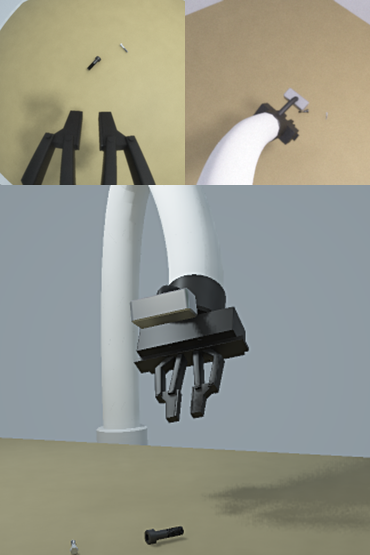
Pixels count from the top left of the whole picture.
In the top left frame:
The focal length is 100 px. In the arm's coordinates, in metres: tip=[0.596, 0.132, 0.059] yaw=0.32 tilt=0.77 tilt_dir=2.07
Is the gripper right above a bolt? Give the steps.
Bolt: pixel (94, 62)
Spot straight below the gripper: (99, 114)
Gap right in the picture ≈ -0.011 m
Gap up in the picture ≈ 0.101 m
Picture right, in the arm's axes = (cos(yaw), sin(yaw)) = (cos(0.32), sin(0.32)) = (0.949, 0.315)
Picture up, in the arm's axes = (-sin(yaw), cos(yaw)) = (-0.315, 0.949)
Move = gap right × picture right + gap up × picture up = -0.011 × (0.949, 0.315) + 0.101 × (-0.315, 0.949) = (-0.042, 0.092) m
Goal = tip + move = (0.596, 0.132) + (-0.042, 0.092) = (0.554, 0.224) m
Distance to move = √((-0.042)² + 0.092²) = 0.101 m
Lined up (within 0.02 m)? 0.101 ≥ 0.02, so no
